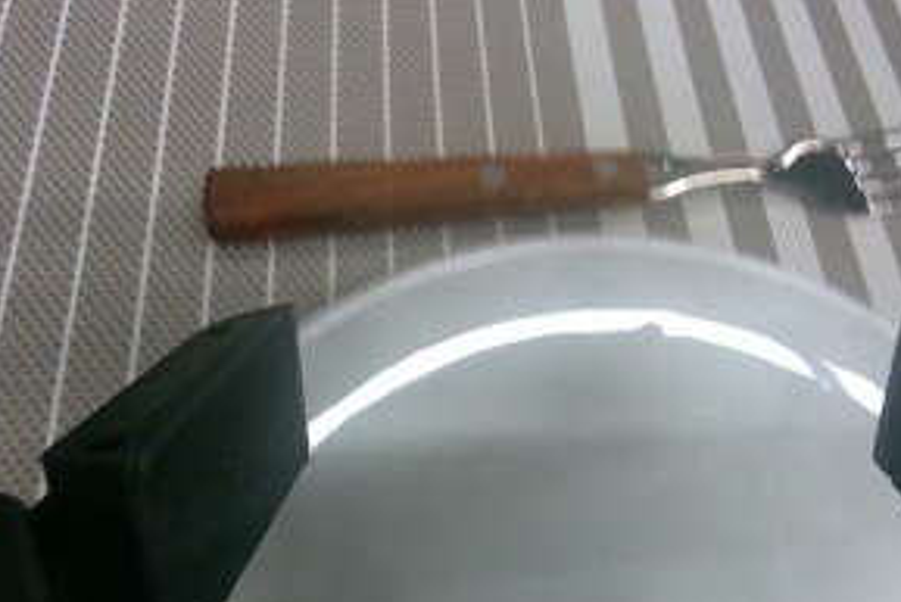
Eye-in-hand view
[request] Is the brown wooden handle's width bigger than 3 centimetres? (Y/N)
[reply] N
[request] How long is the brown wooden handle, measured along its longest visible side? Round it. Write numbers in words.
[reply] ten centimetres
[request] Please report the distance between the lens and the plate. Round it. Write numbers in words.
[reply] thirteen centimetres
